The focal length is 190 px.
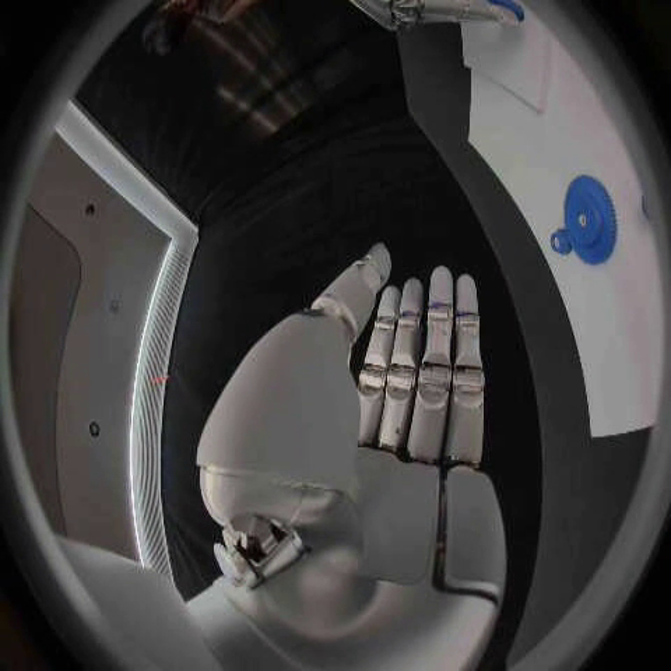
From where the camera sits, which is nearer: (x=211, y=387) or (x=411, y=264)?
(x=411, y=264)

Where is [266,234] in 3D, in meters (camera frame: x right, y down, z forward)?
(-0.391, -0.443, 0.934)

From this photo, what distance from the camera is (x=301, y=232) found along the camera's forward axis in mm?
829

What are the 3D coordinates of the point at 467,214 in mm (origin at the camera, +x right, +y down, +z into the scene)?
(479, -359, 551)

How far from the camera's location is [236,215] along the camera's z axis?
1123 mm

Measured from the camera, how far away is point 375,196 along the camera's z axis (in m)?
0.716

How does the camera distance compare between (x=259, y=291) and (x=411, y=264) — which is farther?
(x=259, y=291)

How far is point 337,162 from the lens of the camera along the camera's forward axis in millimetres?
848

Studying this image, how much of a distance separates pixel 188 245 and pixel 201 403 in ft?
3.841

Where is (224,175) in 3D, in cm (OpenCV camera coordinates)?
(-84.5, -95.4, 106.9)

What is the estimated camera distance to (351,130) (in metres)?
0.875

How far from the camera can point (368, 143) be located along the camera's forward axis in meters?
0.803

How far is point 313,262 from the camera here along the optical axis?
0.763m

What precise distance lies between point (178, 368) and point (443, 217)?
1.671 m

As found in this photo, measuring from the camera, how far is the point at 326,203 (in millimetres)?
812

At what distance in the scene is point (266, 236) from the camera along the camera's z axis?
0.927 meters

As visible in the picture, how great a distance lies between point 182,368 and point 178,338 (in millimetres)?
236

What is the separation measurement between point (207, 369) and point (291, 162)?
112.8cm

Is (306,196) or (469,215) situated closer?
(469,215)

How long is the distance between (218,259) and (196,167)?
0.655 metres

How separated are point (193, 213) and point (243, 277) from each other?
3.524ft
